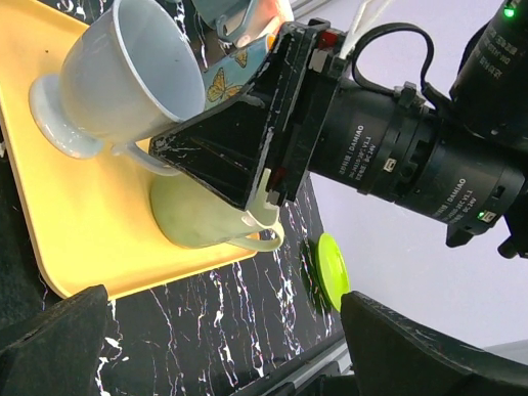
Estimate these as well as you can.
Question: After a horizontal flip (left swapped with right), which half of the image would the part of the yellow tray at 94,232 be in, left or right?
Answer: right

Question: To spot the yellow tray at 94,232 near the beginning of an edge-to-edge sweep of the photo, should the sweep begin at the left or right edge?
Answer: left

